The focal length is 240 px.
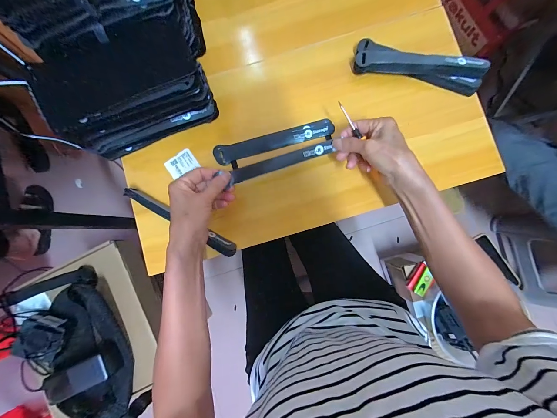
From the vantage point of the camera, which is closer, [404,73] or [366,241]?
[404,73]

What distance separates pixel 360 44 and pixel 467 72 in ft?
0.56

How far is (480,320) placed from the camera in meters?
0.29

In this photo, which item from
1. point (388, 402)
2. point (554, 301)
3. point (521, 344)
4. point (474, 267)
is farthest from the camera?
point (554, 301)

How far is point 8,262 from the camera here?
2.805 ft

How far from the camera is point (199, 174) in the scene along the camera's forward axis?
1.096 ft

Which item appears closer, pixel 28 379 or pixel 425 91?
pixel 425 91

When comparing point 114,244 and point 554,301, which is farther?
point 554,301

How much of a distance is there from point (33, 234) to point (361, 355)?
1.24 metres

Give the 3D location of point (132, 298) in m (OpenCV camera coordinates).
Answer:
(-0.324, 0.198, 0.538)

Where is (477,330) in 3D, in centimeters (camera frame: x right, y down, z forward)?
(23.8, 14.5, 29.1)

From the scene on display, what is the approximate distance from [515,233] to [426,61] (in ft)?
2.45

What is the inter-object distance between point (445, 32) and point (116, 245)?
0.76 m

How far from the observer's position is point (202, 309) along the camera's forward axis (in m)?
0.32

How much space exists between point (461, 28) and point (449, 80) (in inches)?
19.28

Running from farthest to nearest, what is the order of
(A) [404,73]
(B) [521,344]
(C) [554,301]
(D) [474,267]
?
(C) [554,301]
(A) [404,73]
(D) [474,267]
(B) [521,344]

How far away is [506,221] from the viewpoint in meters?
0.81

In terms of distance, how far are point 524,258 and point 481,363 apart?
788 millimetres

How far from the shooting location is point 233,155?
40.8 cm

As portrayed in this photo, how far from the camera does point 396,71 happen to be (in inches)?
15.41

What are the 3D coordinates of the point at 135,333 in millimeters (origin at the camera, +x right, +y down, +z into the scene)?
(-313, 272, 529)

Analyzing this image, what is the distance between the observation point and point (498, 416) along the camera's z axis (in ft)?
0.57

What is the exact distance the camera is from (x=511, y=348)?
233 mm
